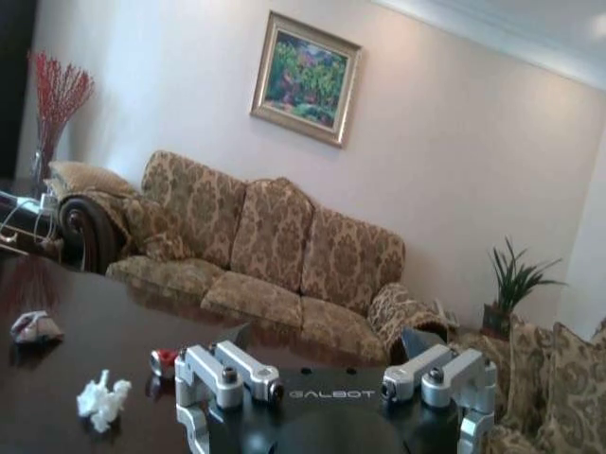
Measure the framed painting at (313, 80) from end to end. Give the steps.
True size ≈ 77.9 cm
Endpoints: (260, 70), (353, 88)
Apparent size = √((353 − 260)² + (88 − 70)²) = 95 px
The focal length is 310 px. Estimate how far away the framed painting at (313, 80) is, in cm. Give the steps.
Distance = focal length × true size / apparent size = 310 × 77.9 / 95 = 254.2 cm
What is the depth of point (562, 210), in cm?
272.9
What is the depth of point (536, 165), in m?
2.696
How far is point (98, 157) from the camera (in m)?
2.529
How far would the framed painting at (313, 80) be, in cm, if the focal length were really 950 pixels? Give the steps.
Distance = focal length × true size / apparent size = 950 × 77.9 / 95 = 779.0 cm
